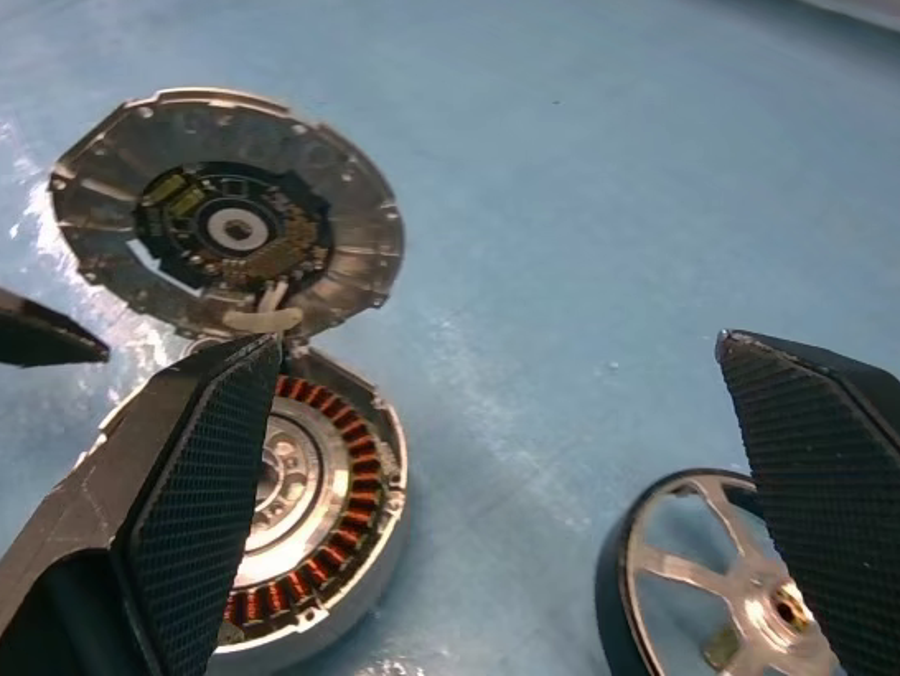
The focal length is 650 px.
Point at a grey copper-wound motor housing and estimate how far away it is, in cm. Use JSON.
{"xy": [223, 213], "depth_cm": 18.3}
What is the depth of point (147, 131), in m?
0.157
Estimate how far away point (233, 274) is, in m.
0.200
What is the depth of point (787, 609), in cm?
16.3
